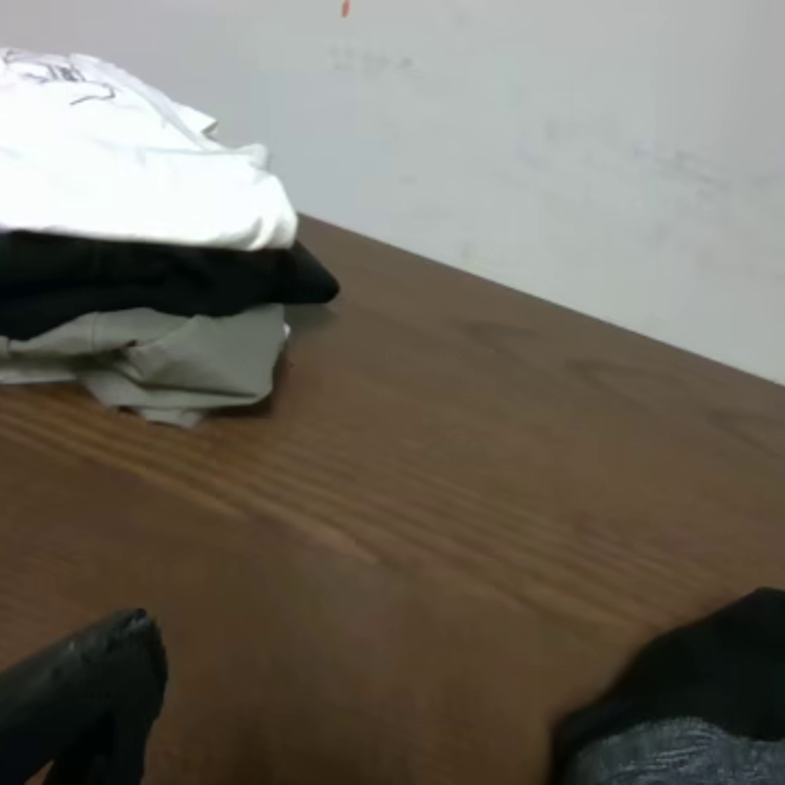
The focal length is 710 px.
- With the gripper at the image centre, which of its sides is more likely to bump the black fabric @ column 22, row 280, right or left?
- Left.
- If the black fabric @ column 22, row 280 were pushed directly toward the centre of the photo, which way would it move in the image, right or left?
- Right.
